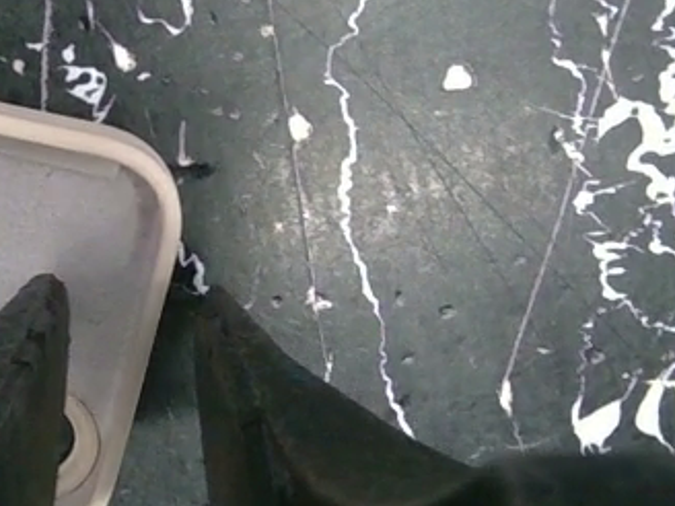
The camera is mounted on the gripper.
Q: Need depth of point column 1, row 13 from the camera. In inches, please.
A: About 5.0 in
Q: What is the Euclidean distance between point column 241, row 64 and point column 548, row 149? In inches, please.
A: About 2.1 in
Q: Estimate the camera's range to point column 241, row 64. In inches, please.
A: About 5.5 in
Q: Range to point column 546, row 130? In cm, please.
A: About 15.7 cm
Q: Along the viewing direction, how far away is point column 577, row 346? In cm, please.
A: About 17.4 cm
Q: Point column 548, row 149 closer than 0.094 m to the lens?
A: Nope
